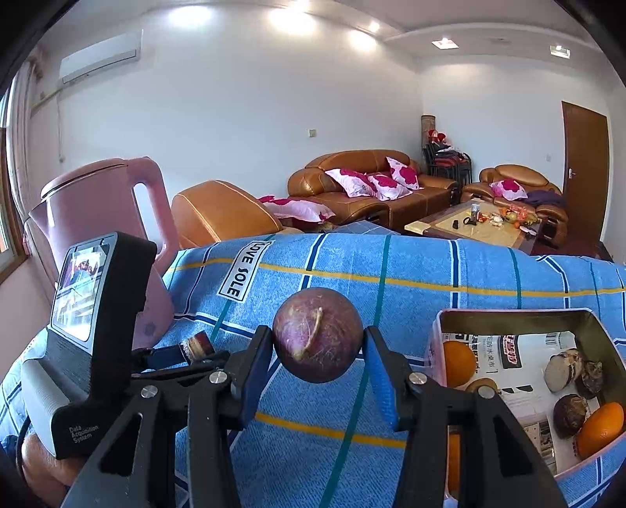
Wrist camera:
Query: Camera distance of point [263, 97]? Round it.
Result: About 72 inches.
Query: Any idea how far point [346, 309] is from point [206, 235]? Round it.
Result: The distance is about 37 inches.
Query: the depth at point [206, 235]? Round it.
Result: I'd estimate 36 inches.
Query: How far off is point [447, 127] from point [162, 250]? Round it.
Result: Roughly 175 inches in a straight line.
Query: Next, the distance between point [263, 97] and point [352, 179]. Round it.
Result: Best guess: 47 inches.
